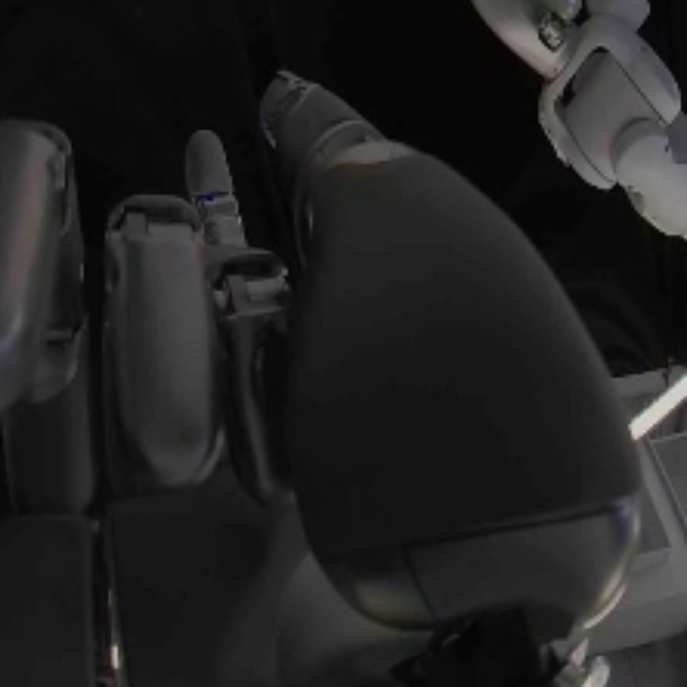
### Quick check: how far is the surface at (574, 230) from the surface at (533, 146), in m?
Around 0.226 m

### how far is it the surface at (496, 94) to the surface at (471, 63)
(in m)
Around 0.088 m

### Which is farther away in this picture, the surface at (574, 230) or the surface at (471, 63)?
The surface at (574, 230)

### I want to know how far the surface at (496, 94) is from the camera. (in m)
Around 0.900 m

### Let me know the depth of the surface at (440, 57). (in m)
Around 0.873 m

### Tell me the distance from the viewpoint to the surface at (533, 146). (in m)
Around 0.945 m

